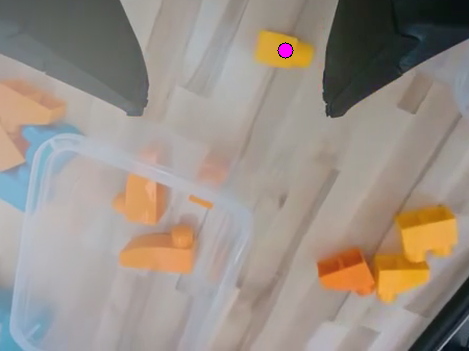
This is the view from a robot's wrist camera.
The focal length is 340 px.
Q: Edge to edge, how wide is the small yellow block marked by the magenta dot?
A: 3.2 centimetres
